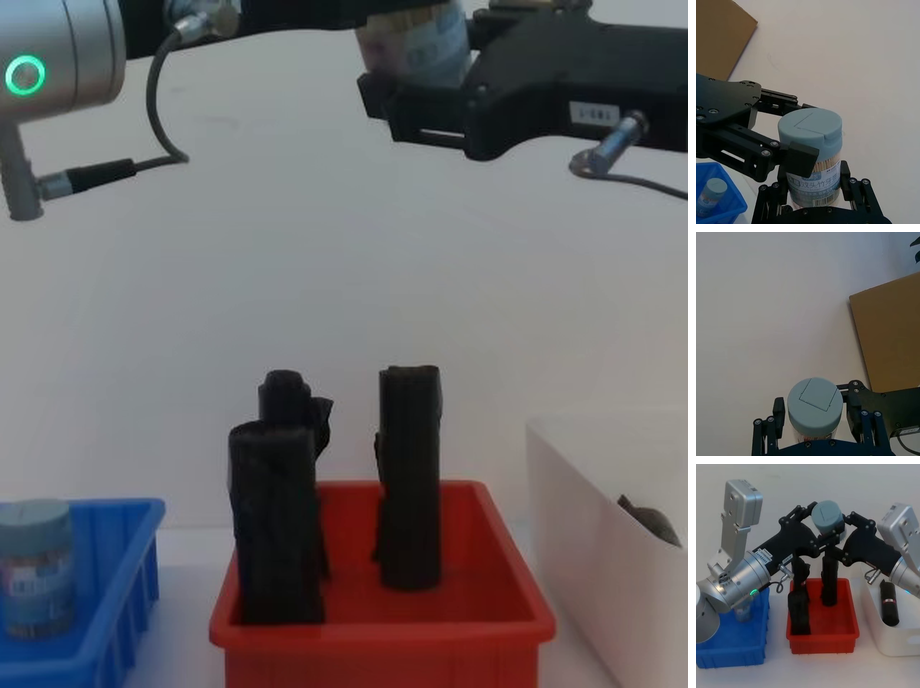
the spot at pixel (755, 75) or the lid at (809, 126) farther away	The spot at pixel (755, 75).
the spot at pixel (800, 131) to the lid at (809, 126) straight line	0.8 cm.
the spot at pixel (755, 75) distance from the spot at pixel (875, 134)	50.7 cm.
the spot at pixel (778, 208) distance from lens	12.0 cm.
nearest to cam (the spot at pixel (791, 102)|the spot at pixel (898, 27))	The spot at pixel (791, 102).
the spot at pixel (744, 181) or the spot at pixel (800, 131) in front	The spot at pixel (800, 131).
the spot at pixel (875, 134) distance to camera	44.6 cm.
